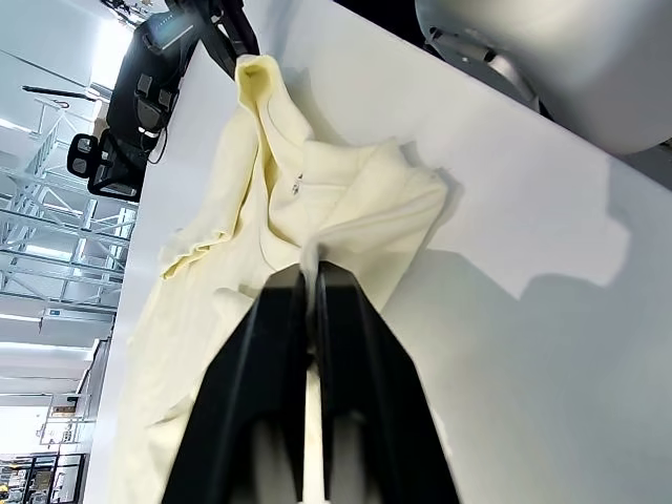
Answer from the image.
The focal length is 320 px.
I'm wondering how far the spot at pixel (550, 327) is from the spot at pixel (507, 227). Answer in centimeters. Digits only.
3.1
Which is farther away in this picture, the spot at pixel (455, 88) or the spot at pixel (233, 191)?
spot at pixel (233, 191)
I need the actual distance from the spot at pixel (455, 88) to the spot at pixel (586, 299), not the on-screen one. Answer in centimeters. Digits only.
9.3
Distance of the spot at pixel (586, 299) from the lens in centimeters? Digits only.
7.9
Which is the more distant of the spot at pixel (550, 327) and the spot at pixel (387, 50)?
spot at pixel (387, 50)
